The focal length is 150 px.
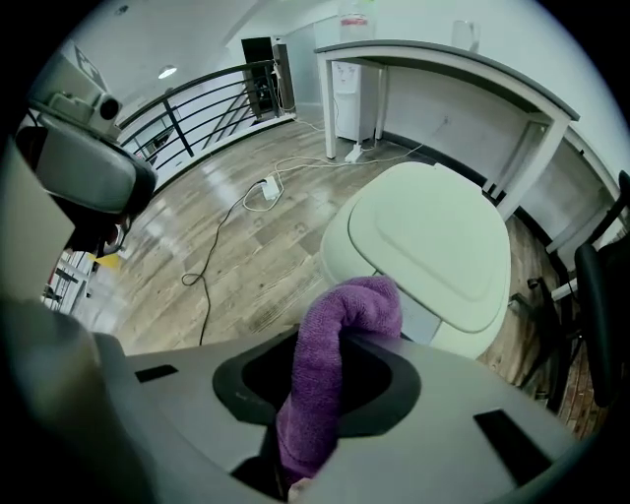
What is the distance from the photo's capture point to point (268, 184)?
0.856 metres

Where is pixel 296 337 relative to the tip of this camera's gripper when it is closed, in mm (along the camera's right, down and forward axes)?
(-7, 3, -15)

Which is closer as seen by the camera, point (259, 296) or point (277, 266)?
point (259, 296)

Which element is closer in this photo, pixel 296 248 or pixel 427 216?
pixel 427 216

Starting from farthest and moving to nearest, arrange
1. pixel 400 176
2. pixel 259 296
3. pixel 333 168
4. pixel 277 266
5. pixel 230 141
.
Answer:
pixel 230 141 > pixel 333 168 > pixel 277 266 > pixel 259 296 > pixel 400 176

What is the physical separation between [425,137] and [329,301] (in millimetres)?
1623

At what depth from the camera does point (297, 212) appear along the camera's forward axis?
0.739 m

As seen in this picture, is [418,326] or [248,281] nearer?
[418,326]

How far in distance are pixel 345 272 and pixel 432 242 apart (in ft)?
0.290

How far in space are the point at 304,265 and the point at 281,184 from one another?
606 mm

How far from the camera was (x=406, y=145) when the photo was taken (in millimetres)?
1099

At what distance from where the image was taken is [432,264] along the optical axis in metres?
0.108

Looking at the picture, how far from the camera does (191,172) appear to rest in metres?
1.324

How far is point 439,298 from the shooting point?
93mm

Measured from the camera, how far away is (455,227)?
126 millimetres

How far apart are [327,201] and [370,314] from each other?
2.432 ft

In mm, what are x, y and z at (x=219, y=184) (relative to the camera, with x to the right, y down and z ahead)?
(-803, -562, 1019)

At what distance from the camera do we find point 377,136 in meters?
1.209

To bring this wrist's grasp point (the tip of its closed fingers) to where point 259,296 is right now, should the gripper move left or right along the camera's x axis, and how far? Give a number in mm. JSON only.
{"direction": "left", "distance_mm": 213}

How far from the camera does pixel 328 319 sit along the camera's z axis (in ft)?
0.294

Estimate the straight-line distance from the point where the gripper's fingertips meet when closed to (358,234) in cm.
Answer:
8.6

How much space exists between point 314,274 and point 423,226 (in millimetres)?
455

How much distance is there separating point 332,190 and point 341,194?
0.205 feet

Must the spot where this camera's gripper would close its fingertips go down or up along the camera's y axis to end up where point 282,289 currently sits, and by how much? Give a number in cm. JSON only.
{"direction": "down", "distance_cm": 8.2}

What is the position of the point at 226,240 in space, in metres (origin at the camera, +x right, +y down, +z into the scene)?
(-0.463, -0.066, 0.689)

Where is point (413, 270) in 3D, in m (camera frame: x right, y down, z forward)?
(0.077, 0.013, 0.107)

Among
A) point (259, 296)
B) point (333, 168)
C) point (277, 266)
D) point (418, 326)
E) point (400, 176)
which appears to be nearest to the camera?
point (418, 326)
